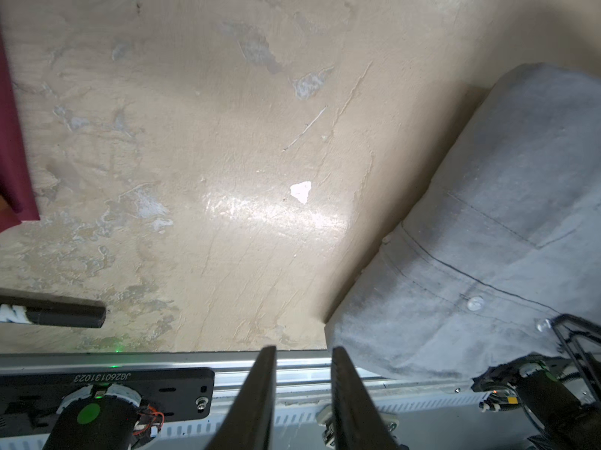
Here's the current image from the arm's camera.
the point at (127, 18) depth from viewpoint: 5 in
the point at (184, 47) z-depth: 6 in
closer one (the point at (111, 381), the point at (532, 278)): the point at (532, 278)
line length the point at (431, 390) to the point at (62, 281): 19 in
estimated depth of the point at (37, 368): 9 in
